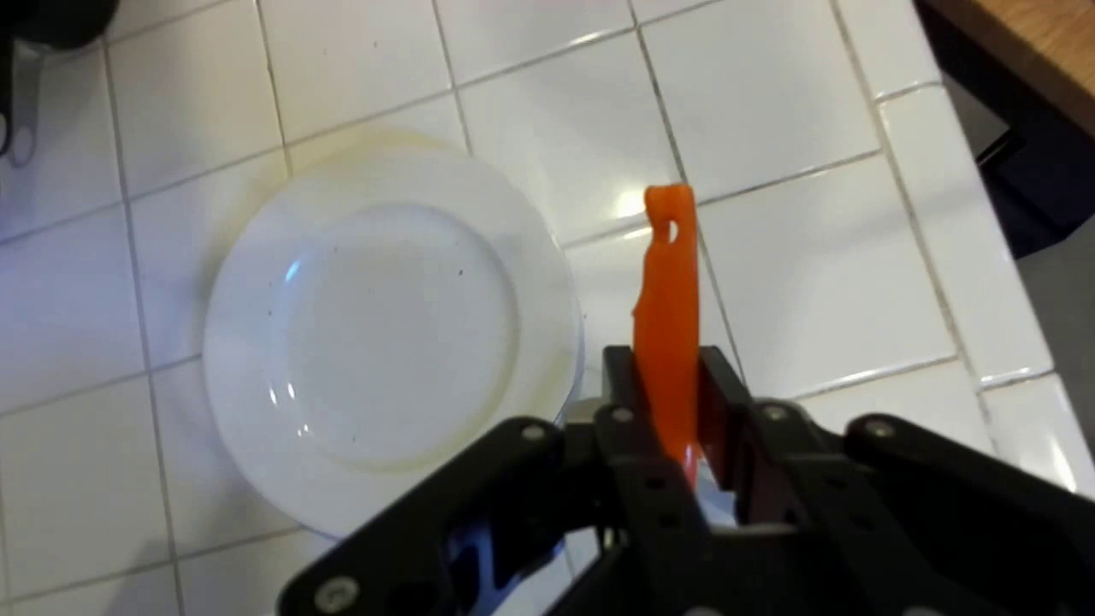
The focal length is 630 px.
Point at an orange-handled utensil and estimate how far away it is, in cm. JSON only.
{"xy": [667, 309], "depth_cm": 15.9}
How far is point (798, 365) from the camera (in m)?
0.322
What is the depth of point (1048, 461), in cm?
29.7
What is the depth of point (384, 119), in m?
0.383
